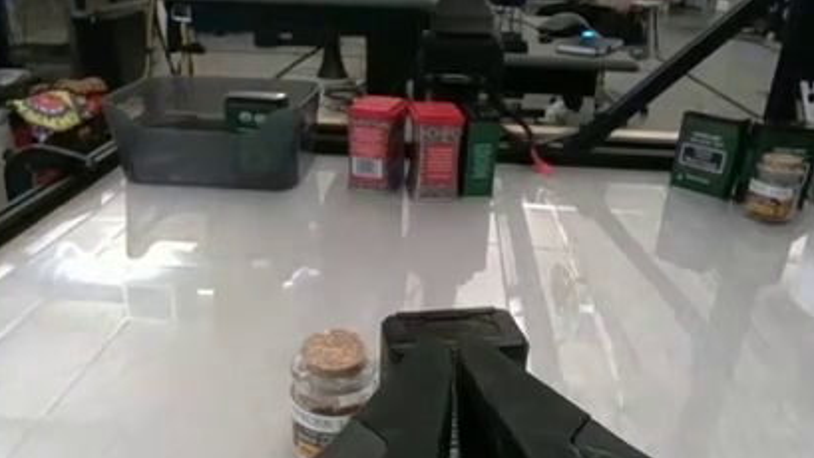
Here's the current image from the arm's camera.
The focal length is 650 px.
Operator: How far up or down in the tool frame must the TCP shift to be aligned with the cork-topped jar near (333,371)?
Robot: Down by 88 mm
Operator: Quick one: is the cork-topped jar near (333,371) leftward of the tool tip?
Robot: Yes
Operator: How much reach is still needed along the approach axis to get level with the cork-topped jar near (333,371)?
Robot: 147 mm
